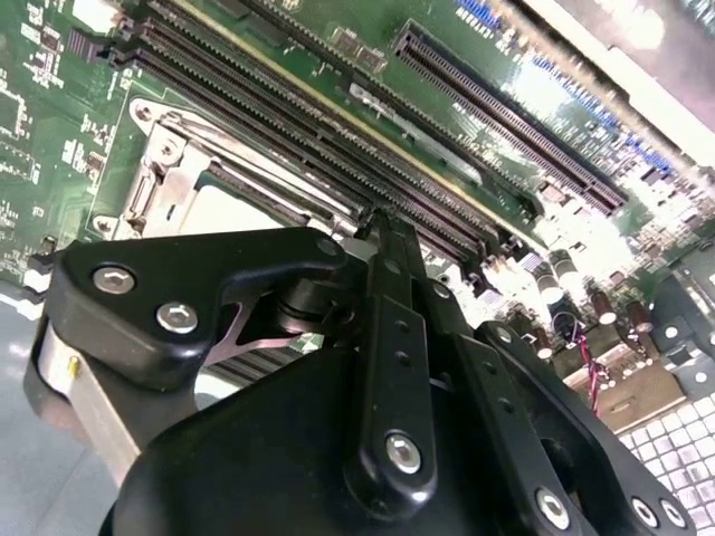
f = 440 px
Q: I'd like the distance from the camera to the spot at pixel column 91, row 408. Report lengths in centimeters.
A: Around 7.0 cm.
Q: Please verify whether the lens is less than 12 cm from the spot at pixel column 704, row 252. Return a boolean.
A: false
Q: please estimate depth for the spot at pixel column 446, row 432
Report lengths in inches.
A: 3.2 in or so.
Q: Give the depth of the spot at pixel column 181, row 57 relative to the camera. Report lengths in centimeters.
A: About 13.5 cm.
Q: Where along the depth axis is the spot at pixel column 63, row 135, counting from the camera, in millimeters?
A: About 158 mm.
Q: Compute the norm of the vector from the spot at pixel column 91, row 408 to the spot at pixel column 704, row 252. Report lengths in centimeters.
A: Looks like 19.2 cm.
